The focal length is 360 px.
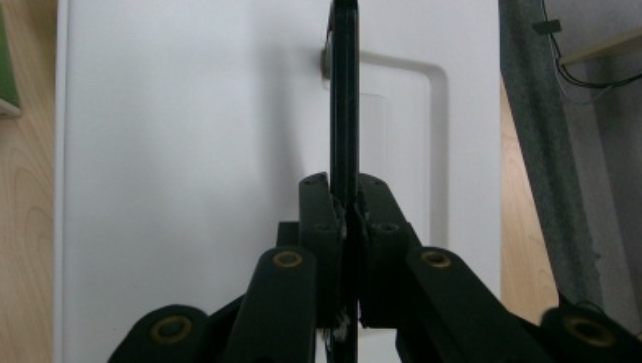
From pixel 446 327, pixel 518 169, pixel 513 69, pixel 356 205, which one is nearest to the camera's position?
pixel 446 327

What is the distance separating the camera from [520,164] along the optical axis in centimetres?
40.9

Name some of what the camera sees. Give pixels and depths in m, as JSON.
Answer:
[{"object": "thin black handle", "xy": [343, 87], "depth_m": 0.093}]

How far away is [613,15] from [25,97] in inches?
75.98

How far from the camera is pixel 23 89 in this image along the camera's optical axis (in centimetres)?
25.4

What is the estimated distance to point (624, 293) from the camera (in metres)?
1.395

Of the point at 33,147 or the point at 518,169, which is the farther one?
the point at 518,169

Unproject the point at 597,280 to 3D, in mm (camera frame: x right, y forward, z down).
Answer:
(1035, 1347, 371)

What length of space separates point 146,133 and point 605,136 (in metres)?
1.727

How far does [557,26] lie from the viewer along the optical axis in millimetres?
1337

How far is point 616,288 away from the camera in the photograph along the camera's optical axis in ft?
4.535

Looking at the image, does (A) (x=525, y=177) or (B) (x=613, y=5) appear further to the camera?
(B) (x=613, y=5)

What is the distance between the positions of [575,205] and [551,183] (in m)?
0.145

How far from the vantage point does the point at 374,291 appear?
0.258 feet

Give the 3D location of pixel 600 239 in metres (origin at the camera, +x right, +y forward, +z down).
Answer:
(1.062, 1.367, 0.221)

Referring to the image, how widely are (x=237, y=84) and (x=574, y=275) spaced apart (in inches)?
60.72

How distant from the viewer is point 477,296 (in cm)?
6.1

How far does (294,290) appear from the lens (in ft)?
0.203
